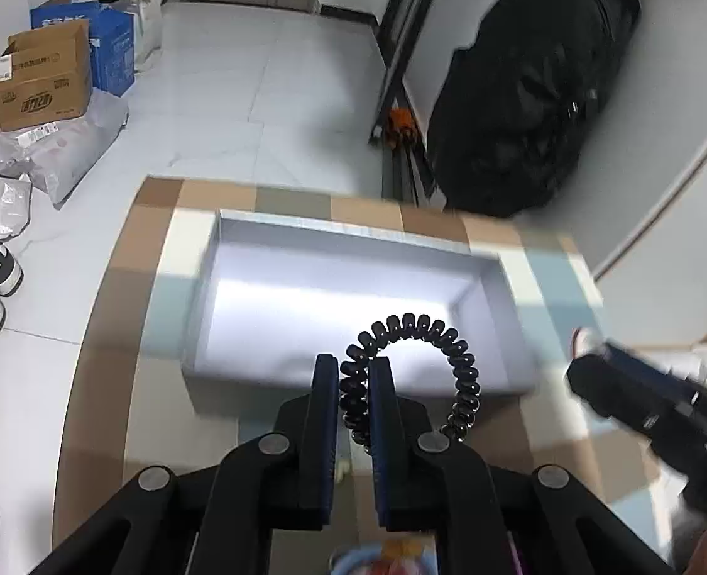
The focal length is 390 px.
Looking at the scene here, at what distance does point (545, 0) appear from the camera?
0.348 meters

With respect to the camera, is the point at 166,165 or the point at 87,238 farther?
the point at 166,165

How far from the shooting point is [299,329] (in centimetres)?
24.3

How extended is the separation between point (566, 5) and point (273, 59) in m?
1.355

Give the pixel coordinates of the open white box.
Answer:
[288,374]

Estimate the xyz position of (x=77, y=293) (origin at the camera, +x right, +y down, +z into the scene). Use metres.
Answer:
(-0.539, 0.016, 0.619)

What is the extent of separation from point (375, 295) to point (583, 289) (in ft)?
0.755

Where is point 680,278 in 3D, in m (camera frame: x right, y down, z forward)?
(0.572, -0.010, 0.499)

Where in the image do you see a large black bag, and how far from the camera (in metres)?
[527, 91], 0.407 metres

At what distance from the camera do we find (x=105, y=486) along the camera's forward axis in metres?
0.152

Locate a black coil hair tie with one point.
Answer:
(445, 343)

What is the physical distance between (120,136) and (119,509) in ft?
3.737

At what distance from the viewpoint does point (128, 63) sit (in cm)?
95.6

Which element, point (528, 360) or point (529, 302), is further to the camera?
point (529, 302)

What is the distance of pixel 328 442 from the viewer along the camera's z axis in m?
0.083

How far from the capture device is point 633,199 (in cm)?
39.3

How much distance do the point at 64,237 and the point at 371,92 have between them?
3.907 ft

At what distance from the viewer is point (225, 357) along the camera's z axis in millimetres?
218

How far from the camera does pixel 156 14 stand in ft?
3.362

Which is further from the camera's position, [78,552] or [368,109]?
[368,109]
